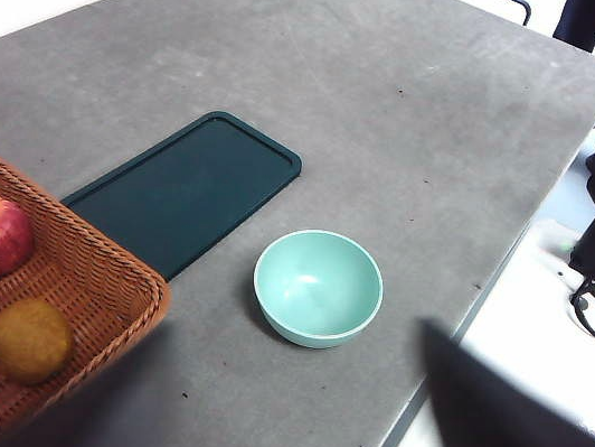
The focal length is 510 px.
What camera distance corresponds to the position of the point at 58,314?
437mm

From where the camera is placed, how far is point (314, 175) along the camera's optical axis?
0.65m

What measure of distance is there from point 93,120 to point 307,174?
296 mm

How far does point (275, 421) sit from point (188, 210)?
0.846 feet

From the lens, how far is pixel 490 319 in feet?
1.72

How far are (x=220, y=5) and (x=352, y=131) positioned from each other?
40.4 centimetres

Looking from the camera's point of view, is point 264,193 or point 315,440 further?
point 264,193

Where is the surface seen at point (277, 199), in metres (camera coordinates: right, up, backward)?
(-0.024, 0.028, -0.612)

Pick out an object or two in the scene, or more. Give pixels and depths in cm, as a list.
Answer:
- yellowish fruit (32,336): 41.1 cm
- basket (88,279): 48.7 cm
- teal bowl (319,288): 52.2 cm
- plate (182,189): 60.4 cm

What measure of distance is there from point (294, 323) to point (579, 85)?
67.5cm

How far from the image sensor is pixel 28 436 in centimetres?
7.6

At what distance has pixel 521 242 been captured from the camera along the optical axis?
23.67 inches

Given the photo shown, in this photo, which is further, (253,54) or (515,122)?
(253,54)

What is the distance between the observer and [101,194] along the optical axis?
0.59m

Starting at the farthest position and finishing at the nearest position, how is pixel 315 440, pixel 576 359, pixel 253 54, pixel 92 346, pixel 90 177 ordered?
pixel 253 54, pixel 90 177, pixel 576 359, pixel 92 346, pixel 315 440

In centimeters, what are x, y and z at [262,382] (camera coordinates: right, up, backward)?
(-3.2, -14.2, -45.9)

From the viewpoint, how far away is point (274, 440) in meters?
0.43

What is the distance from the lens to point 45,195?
500 mm
